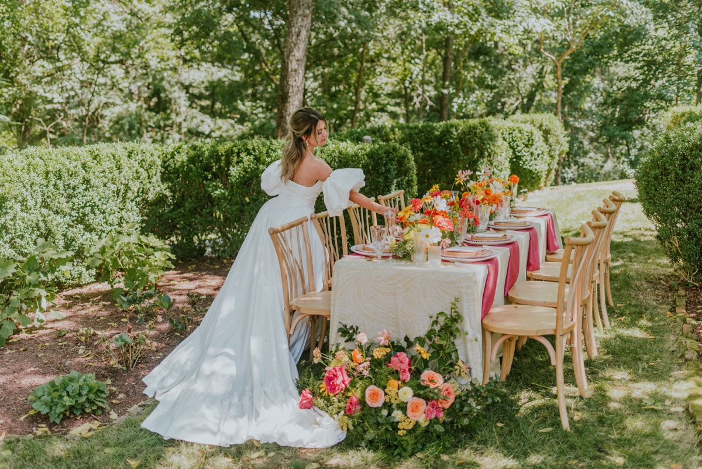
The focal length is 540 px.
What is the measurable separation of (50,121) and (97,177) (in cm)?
1067

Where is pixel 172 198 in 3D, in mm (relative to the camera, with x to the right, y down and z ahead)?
(-2223, -453, 6773)

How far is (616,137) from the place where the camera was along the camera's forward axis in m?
19.5

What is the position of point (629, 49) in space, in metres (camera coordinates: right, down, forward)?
(9.42, -6.26, 18.38)

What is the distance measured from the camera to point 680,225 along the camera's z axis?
5449mm

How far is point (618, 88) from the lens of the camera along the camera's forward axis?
65.9ft

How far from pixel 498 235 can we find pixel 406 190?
8.17 ft

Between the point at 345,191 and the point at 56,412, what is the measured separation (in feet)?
7.79

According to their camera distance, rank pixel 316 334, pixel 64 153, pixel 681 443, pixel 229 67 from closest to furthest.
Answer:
pixel 681 443, pixel 316 334, pixel 64 153, pixel 229 67

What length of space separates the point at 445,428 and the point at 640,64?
20.0 metres

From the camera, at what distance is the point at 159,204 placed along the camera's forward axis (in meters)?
6.71

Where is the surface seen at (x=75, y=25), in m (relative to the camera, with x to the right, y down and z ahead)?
(-6.61, -5.01, 13.02)

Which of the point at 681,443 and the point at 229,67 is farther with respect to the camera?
the point at 229,67

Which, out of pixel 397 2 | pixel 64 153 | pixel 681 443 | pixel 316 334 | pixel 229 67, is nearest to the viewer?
pixel 681 443

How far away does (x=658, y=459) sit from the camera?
112 inches

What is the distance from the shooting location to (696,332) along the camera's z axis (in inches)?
177

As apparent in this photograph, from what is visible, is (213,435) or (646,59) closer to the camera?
(213,435)

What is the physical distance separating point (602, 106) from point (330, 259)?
19.0m

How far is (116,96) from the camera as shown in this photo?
1530 cm

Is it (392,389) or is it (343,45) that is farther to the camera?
(343,45)

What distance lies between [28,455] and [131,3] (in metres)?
14.2

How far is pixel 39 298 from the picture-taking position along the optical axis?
4832 millimetres

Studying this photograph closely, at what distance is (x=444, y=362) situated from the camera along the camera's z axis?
3146 millimetres
